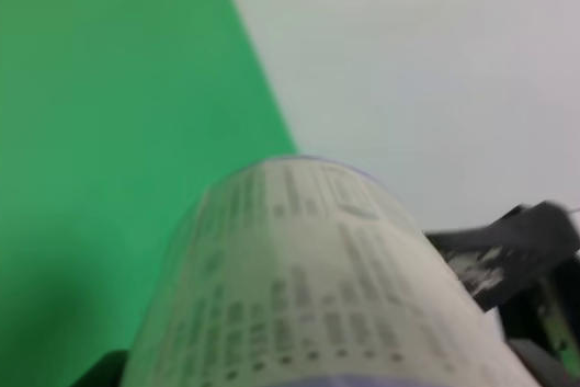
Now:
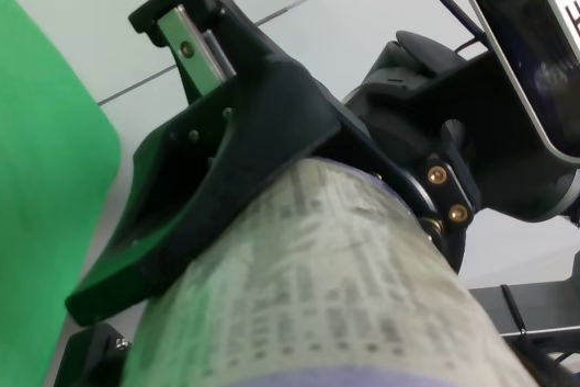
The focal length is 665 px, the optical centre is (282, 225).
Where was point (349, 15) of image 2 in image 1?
out of view
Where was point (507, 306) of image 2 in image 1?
out of view
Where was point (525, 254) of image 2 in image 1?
out of view
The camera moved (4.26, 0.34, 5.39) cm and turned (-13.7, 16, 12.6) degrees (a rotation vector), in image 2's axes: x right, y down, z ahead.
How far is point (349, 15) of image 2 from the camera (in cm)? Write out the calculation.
In image 1: out of view, so can't triangulate
Depth ≈ 69.0 cm
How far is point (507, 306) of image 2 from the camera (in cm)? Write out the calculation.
In image 1: out of view, so can't triangulate
Depth ≈ 45.6 cm
